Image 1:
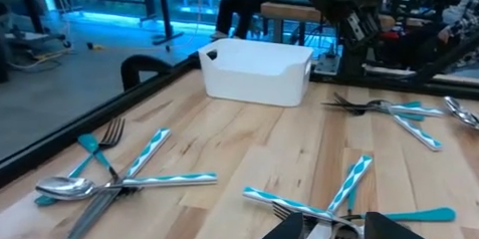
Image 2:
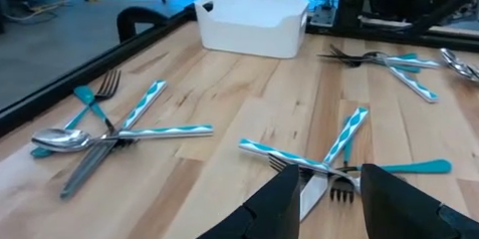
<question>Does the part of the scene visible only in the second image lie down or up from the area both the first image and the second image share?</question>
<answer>down</answer>
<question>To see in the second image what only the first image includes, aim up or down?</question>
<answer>up</answer>
